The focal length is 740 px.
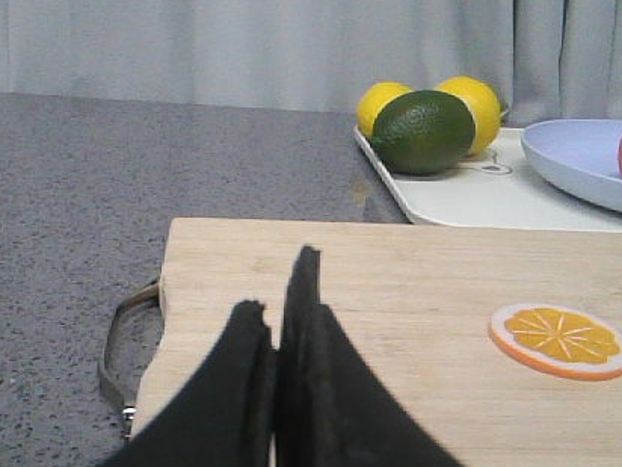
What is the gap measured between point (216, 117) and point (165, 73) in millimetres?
79

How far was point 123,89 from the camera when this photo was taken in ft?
2.466

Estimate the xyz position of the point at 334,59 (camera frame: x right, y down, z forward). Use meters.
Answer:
(0.025, -0.183, 0.771)

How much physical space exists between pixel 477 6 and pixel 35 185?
48.5 cm

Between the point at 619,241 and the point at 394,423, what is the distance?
0.401 m

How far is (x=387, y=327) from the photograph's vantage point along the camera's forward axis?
0.323 metres

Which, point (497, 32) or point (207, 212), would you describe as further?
point (497, 32)

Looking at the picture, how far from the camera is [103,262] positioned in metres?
0.396

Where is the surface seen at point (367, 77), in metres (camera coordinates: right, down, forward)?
(0.061, -0.166, 0.784)

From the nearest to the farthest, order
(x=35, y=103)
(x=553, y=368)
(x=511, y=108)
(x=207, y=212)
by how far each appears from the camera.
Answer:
(x=553, y=368)
(x=207, y=212)
(x=35, y=103)
(x=511, y=108)

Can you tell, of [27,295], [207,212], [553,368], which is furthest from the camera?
[207,212]

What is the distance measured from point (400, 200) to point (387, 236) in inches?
3.07

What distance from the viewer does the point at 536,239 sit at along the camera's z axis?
437mm

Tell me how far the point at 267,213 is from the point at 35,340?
19.8 cm

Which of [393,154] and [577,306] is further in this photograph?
[393,154]

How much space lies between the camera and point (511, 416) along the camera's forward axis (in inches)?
10.70

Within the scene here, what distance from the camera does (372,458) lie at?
0.075 metres

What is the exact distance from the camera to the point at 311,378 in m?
0.095

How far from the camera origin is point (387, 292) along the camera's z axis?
0.354m

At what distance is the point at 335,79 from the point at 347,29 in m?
0.053

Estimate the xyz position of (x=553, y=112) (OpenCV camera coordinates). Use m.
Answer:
(0.268, -0.134, 0.823)

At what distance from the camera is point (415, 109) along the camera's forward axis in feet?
1.835
